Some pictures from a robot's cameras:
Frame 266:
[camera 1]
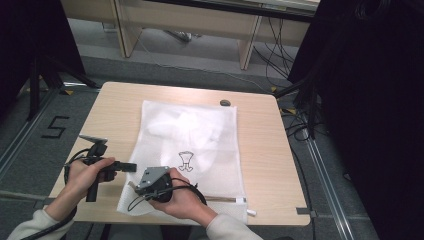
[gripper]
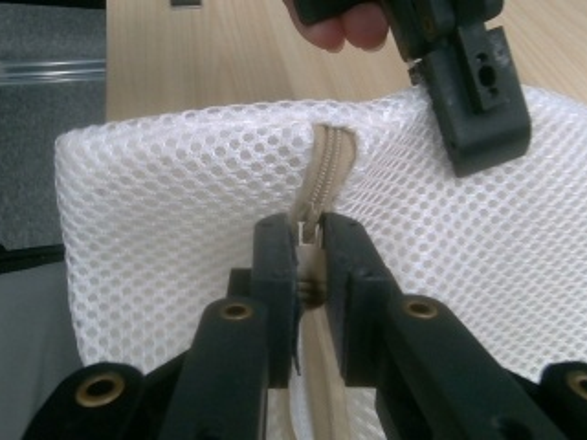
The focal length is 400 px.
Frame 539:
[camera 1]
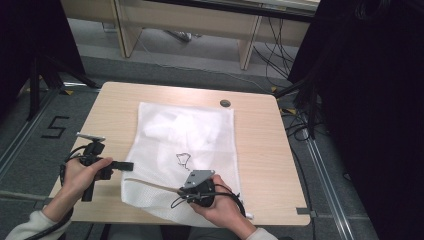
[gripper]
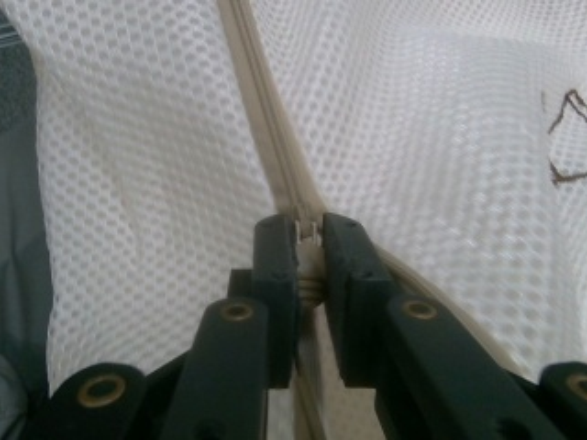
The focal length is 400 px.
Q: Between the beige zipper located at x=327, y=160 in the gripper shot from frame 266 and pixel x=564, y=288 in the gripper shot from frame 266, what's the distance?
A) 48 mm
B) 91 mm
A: B)
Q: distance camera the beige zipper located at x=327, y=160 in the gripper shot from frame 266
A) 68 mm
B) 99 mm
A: B)
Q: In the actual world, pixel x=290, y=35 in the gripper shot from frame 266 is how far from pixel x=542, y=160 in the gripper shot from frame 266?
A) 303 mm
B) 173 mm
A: B)
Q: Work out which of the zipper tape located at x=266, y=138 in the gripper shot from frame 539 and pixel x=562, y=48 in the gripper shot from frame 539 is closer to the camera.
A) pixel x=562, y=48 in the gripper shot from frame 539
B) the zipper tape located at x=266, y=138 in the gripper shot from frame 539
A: B)
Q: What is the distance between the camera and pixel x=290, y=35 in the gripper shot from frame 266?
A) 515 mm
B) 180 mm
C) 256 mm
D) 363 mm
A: C)
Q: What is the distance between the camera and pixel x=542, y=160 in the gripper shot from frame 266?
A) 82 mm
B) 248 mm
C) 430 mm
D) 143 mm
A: D)
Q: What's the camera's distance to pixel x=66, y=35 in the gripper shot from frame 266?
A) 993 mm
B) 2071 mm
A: A)
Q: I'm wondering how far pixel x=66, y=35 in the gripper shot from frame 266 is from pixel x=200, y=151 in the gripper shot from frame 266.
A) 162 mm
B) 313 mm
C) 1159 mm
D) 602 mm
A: C)
